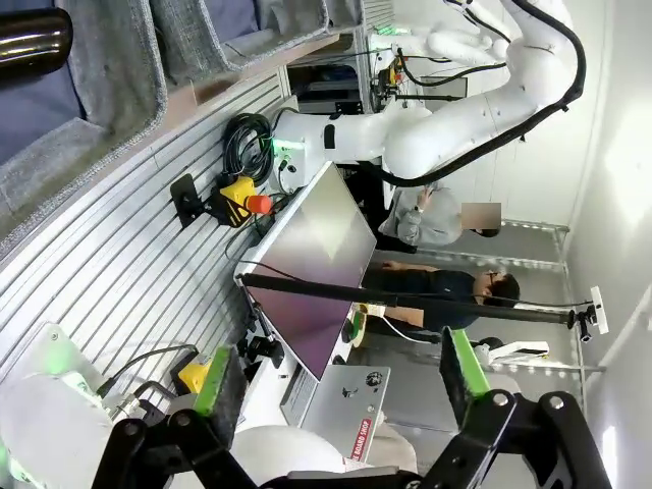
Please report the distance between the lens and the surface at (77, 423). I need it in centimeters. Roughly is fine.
31 centimeters.
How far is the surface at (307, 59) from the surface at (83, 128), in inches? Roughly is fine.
70 inches.
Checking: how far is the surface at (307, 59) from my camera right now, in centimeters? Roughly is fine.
178 centimeters.
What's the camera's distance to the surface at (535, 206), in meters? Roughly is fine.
3.51 meters.
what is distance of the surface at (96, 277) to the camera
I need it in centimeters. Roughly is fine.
46 centimeters.
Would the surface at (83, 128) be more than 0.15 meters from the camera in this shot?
Yes.
